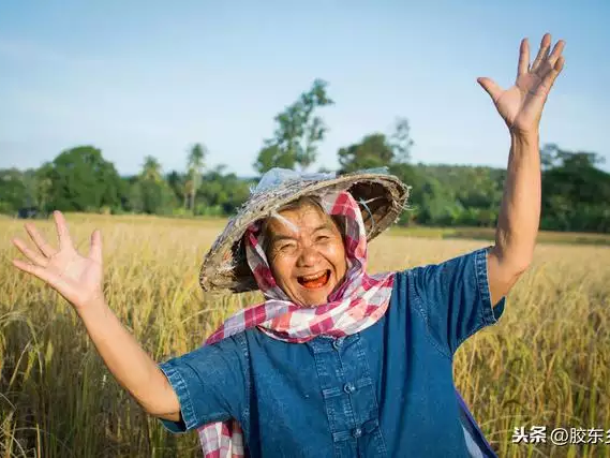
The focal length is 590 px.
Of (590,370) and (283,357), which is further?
(590,370)

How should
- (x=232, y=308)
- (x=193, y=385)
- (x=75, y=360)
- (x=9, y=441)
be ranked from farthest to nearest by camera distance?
(x=232, y=308), (x=75, y=360), (x=9, y=441), (x=193, y=385)

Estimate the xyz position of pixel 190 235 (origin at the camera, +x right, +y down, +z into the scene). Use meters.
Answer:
(-1.93, 0.11, 9.92)

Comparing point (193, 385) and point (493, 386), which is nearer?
point (193, 385)

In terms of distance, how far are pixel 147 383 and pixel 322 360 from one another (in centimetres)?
42

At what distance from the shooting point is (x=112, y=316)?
130 centimetres

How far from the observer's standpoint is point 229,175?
2833 inches

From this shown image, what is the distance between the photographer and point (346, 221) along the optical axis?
172 centimetres

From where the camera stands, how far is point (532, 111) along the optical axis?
145cm

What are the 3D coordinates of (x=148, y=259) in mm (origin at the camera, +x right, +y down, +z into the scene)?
(-1213, 233, 4569)

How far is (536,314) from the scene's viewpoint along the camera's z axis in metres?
4.02

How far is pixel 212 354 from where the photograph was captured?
4.86 ft

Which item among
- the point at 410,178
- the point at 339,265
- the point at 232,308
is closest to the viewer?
the point at 339,265

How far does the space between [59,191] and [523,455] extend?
5103 cm

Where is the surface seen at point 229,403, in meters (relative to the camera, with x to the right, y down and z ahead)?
(-0.19, 0.44, 1.47)

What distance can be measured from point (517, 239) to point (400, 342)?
0.39m

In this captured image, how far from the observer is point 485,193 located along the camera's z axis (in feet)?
215

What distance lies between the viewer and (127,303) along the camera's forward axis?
325 cm

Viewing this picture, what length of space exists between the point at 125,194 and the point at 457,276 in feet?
184

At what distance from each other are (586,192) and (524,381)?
52.1 meters

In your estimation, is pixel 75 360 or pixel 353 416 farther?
pixel 75 360

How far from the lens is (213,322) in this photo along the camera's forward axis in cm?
288

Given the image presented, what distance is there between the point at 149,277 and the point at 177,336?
137 cm
